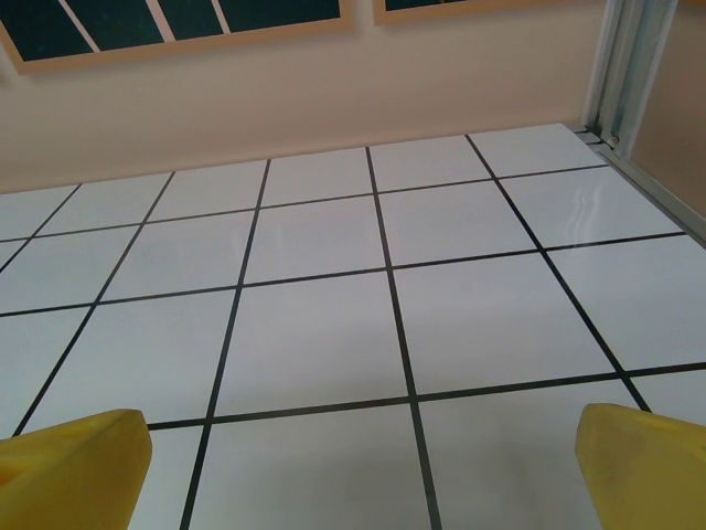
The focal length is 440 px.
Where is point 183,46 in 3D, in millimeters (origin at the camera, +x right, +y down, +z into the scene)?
(-162, -213, 414)

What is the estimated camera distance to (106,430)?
8.0 cm

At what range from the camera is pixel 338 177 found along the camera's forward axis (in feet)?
1.30

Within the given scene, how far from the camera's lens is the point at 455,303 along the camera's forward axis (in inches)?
10.00

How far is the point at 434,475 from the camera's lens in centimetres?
17.8

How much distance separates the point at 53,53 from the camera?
41.3cm

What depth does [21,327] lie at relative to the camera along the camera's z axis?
11.10 inches

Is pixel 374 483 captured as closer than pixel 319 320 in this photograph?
Yes

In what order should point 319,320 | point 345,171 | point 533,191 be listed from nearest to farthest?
point 319,320 < point 533,191 < point 345,171

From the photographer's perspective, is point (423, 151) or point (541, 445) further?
point (423, 151)

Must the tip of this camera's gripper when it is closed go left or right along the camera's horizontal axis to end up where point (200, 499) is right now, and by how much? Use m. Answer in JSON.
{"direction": "left", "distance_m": 0.066}

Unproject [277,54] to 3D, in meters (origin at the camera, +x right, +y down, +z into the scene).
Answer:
(-0.073, -0.209, 0.422)

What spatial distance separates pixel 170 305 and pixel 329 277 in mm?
104

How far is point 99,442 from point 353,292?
20.0 cm

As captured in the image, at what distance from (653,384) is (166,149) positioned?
0.47 metres

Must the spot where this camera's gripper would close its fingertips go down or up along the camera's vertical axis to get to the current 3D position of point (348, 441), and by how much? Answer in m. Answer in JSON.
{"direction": "down", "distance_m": 0.042}

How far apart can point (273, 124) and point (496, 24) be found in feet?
0.79

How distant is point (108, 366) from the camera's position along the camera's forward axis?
0.25m

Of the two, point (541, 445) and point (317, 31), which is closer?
point (541, 445)

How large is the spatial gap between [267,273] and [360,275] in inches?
2.53

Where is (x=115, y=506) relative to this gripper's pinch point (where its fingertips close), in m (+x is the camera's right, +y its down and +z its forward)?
(-0.047, 0.011, -0.011)

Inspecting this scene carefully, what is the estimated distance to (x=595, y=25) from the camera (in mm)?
419

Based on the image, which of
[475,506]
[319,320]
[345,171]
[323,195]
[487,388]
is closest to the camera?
[475,506]

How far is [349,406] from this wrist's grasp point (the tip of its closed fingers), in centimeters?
12.0

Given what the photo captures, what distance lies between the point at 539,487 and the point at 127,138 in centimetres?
48.7

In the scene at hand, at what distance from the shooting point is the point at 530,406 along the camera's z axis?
197 mm

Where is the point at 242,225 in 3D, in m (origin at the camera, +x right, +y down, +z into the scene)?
(-0.088, -0.035, 0.349)
